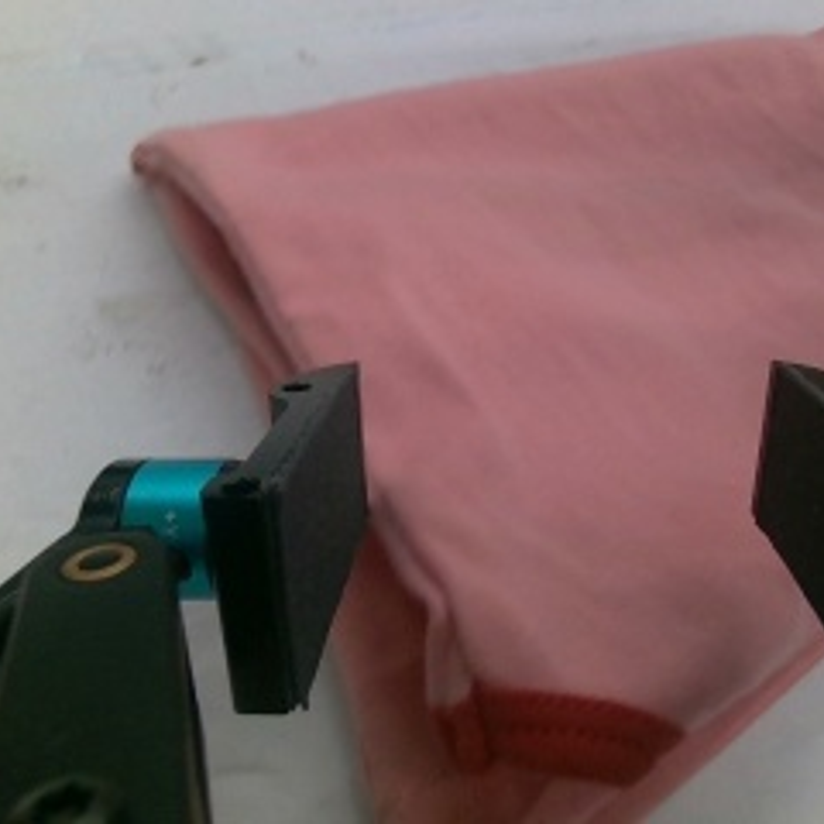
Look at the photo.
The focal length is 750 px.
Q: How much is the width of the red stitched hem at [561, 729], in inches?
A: 0.4 in
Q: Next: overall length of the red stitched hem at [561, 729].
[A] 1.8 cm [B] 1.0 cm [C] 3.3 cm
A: [C]
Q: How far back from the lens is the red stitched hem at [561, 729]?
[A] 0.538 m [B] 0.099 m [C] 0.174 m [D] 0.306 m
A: [B]
